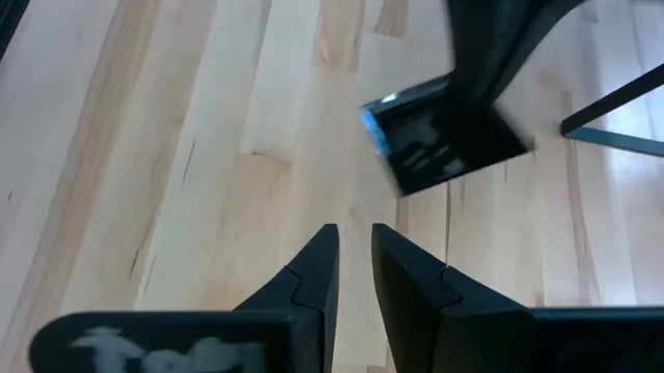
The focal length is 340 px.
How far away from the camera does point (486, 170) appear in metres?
0.296

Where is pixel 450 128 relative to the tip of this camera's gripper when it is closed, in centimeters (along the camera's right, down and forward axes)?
(5.0, -4.6, 6.1)

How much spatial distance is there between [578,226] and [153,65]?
1.273ft

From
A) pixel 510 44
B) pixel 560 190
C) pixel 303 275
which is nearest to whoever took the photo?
pixel 303 275

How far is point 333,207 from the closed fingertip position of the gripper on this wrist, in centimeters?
15.6

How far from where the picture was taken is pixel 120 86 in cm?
26.3

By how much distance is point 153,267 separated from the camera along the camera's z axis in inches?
9.11

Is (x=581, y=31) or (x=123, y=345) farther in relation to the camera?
(x=581, y=31)

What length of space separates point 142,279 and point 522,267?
29.0 cm

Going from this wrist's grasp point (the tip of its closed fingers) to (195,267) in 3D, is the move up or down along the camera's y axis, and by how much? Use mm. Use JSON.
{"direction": "down", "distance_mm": 40}

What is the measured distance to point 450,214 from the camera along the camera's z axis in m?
0.279

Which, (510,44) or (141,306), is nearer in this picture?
(510,44)

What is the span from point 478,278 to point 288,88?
22.0cm

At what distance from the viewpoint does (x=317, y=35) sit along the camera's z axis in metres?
0.306

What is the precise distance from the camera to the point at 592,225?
0.979 ft

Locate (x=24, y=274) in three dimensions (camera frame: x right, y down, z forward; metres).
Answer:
(-0.200, 0.059, 0.218)

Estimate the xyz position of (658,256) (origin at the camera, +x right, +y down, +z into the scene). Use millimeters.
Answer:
(294, 65, 300)

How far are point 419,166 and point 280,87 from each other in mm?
165

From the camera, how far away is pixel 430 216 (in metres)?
0.276

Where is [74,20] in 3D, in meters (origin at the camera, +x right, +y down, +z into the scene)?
(-0.209, -0.133, 0.271)

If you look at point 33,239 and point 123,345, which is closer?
point 123,345

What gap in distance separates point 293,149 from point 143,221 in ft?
0.396

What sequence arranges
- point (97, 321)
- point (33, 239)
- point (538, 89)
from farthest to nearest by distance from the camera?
point (538, 89) > point (33, 239) > point (97, 321)

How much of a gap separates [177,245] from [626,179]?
40.1cm

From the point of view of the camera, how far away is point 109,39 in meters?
0.272

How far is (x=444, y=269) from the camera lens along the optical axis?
2.88 inches

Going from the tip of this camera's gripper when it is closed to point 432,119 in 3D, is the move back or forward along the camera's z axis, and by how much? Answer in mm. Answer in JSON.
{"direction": "forward", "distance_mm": 65}
